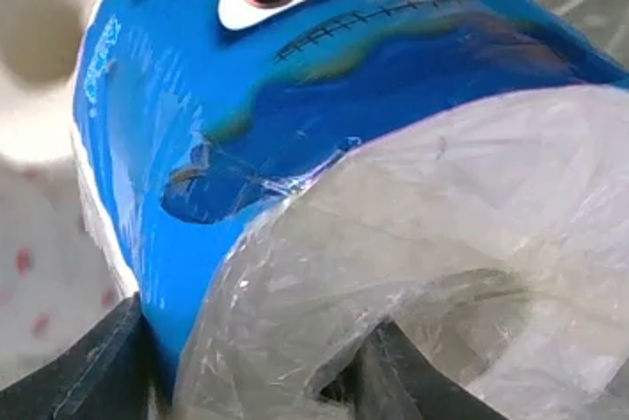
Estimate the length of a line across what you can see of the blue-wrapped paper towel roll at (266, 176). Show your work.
Real size ≈ 12.0 cm
Edges: (85, 45), (581, 405)
Size in the image = sqrt((581 - 85)^2 + (405 - 45)^2) = 613 px
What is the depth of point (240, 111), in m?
0.11
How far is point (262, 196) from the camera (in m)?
0.10
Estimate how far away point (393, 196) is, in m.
0.11
